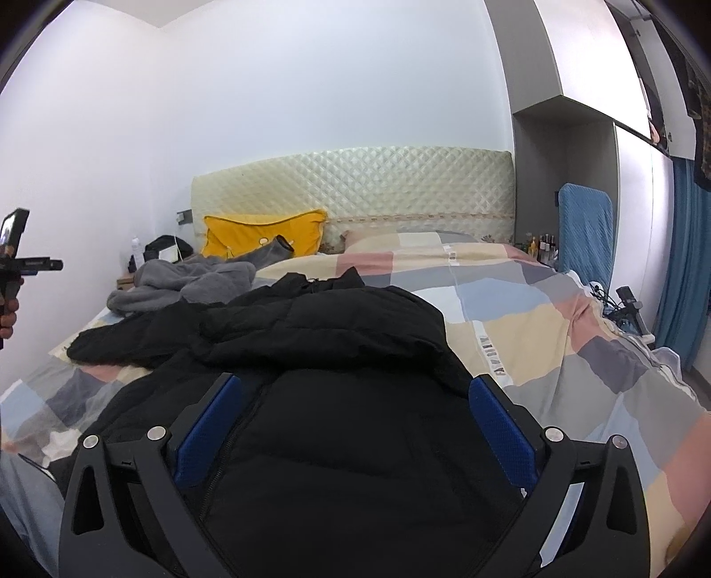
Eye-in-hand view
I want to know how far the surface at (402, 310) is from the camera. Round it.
About 42 centimetres
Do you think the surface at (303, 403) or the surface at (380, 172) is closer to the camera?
The surface at (303, 403)
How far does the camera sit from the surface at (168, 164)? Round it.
About 132 centimetres
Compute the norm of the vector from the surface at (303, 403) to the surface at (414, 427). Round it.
About 13 centimetres
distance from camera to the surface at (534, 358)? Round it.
About 40 centimetres
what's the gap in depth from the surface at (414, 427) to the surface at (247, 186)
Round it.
About 98 centimetres
